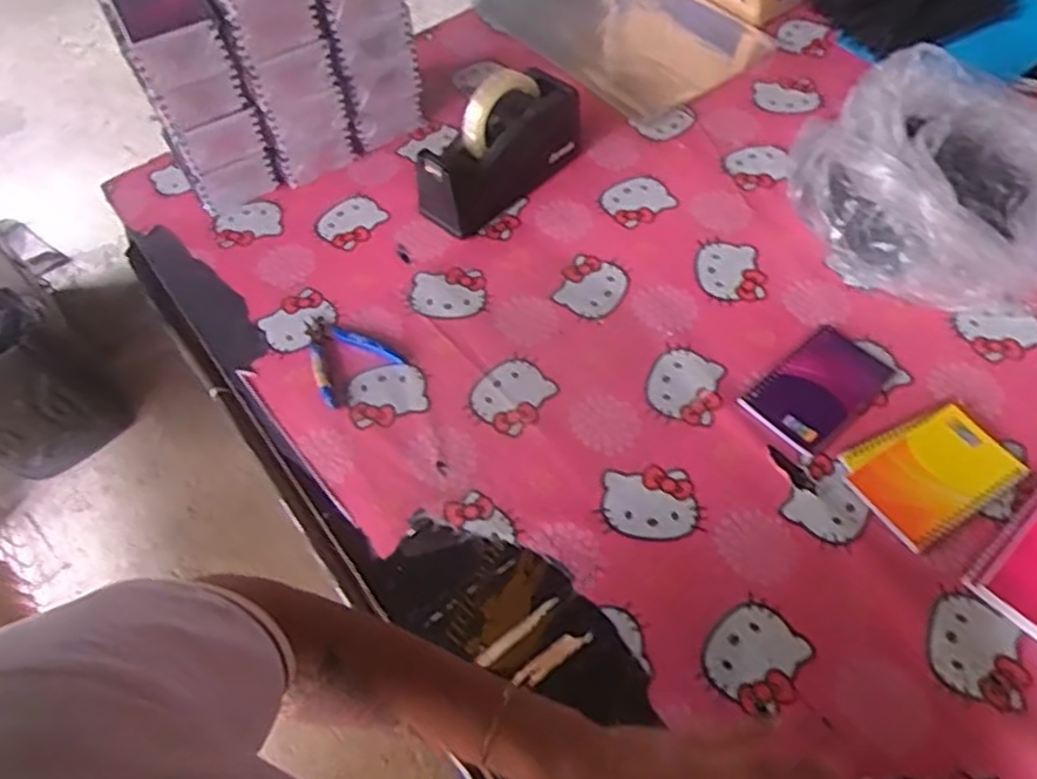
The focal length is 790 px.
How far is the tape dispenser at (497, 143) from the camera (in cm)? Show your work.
Opposite edges: (562, 80), (435, 224)
Real size across the view ≈ 21.3 cm
Size in pixels = √((562 - 435)² + (224 - 80)²) = 192 px
Depth = focal length · real size / size in pixels = 790 · 21.3 / 192 = 87.6 cm
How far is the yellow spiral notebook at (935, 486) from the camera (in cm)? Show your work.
Opposite edges: (871, 509), (984, 429)
Real size across the view ≈ 11.8 cm
Size in pixels = √((984 - 871)² + (509 - 429)²) = 138 px
Depth = focal length · real size / size in pixels = 790 · 11.8 / 138 = 67.6 cm
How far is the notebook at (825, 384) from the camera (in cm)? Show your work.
Opposite edges: (768, 434), (862, 347)
Real size across the view ≈ 11.9 cm
Size in pixels = √((862 - 768)² + (434 - 347)²) = 128 px
Depth = focal length · real size / size in pixels = 790 · 11.9 / 128 = 73.4 cm
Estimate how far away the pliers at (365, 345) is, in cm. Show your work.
Opposite edges: (325, 403), (403, 356)
Real size across the view ≈ 9.2 cm
Size in pixels = √((403 - 325)² + (403 - 356)²) = 91 px
Depth = focal length · real size / size in pixels = 790 · 9.2 / 91 = 79.9 cm
